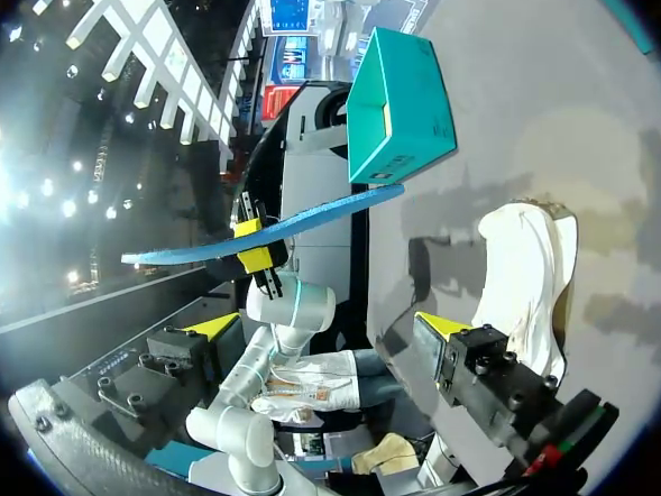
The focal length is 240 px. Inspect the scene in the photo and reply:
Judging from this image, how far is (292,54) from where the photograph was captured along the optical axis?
195.45 inches

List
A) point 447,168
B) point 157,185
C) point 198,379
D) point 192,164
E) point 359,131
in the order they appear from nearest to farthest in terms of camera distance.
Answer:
1. point 198,379
2. point 447,168
3. point 359,131
4. point 157,185
5. point 192,164

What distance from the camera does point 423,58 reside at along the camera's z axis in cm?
36.1

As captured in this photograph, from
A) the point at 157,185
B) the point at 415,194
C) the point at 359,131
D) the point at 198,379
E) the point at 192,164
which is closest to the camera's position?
the point at 198,379

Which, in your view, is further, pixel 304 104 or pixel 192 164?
pixel 192 164

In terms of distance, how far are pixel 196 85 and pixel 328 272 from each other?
5.620 metres

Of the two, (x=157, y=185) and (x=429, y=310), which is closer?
(x=429, y=310)

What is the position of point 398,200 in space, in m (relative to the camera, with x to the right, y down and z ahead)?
(0.205, -0.142, 0.684)

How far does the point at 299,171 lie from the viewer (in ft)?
8.434

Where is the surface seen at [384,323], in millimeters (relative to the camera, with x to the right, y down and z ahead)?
(190, 270, 803)

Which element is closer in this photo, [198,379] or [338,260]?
[198,379]

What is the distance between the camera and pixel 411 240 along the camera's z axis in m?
0.606

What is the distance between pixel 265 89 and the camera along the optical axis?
5.233m

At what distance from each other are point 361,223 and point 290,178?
3.175 ft

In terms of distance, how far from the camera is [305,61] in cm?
503.3

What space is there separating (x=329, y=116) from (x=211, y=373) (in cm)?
293.8

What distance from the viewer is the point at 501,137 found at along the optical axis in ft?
0.852

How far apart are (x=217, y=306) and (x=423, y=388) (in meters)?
5.973

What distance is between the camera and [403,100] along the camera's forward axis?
0.355 meters

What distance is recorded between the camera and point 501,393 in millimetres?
45

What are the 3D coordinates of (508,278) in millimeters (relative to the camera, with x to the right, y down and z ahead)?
(186, 35, 196)

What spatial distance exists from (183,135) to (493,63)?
6059mm

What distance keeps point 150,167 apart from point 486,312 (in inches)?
213.21
